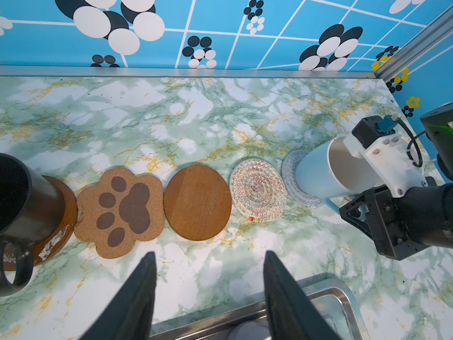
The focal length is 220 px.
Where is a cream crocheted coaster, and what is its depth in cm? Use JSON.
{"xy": [258, 190], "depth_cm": 37.8}
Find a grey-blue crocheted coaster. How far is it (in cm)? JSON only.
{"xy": [290, 173], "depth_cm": 40.7}
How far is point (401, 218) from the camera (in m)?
0.236
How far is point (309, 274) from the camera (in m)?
0.344
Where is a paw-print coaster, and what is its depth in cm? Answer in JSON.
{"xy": [121, 212], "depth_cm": 31.6}
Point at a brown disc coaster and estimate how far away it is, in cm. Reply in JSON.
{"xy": [197, 202], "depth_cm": 34.2}
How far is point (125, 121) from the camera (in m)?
0.381
